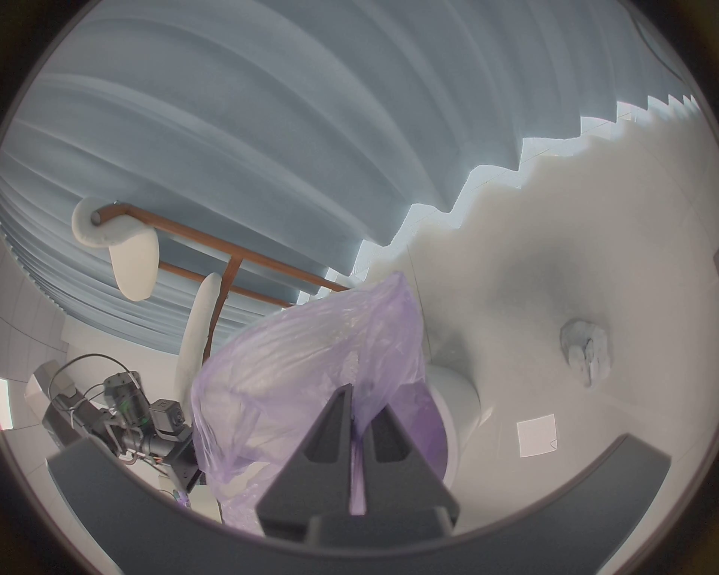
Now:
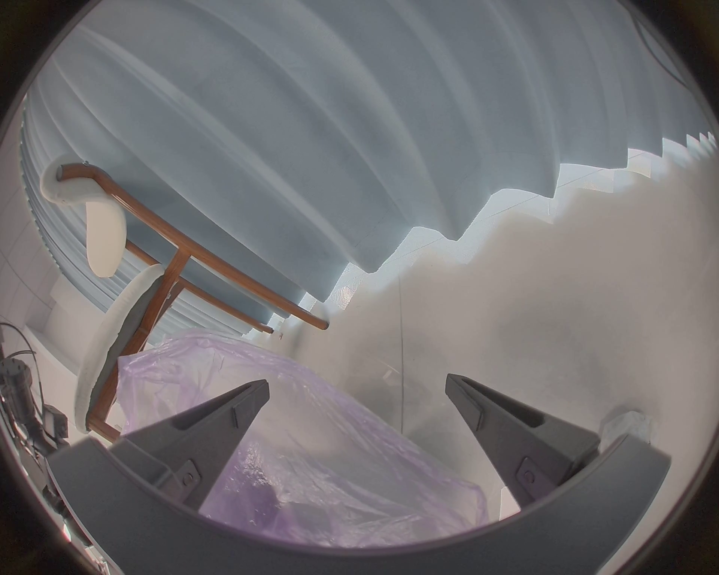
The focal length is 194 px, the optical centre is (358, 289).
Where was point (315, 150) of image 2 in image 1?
[332, 160]
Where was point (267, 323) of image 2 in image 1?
[296, 302]
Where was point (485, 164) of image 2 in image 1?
[464, 150]
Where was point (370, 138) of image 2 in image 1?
[374, 145]
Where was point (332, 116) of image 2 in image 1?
[340, 129]
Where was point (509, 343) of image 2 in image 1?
[493, 282]
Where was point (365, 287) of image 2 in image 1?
[381, 258]
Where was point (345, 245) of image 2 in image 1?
[364, 228]
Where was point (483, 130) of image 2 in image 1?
[461, 125]
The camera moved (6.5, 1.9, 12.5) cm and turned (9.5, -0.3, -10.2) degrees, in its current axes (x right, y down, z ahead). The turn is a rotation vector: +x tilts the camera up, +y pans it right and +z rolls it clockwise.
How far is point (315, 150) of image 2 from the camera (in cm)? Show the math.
Same point in image 1: (332, 160)
Lens distortion: too large to triangulate
Depth by eye ≈ 28.6 cm
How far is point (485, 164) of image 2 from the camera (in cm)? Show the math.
Same point in image 1: (464, 150)
Lens distortion: too large to triangulate
Depth by eye ≈ 29.0 cm
